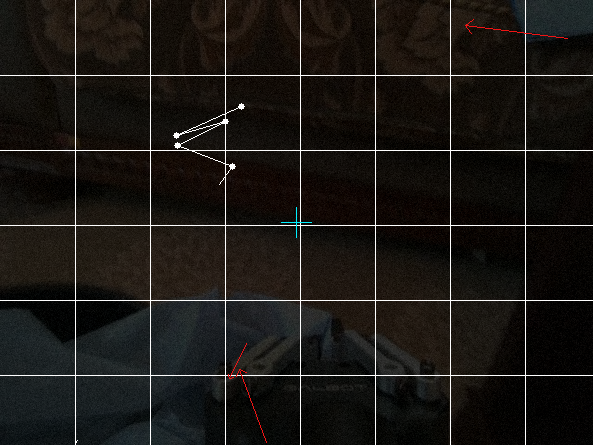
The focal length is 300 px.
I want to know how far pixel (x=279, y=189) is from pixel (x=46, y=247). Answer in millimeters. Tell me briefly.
522 mm
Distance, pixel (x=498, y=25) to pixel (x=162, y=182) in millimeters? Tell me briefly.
Around 714 mm, point to point.
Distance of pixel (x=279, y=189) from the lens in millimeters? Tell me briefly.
Roughly 692 mm.
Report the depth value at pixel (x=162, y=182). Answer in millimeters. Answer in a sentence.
That's 707 mm.
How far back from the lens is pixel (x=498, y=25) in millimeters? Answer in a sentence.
I'd say 512 mm.
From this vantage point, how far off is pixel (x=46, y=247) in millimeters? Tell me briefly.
658 mm, roughly.
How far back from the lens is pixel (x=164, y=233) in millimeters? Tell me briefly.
Somewhere near 749 mm.
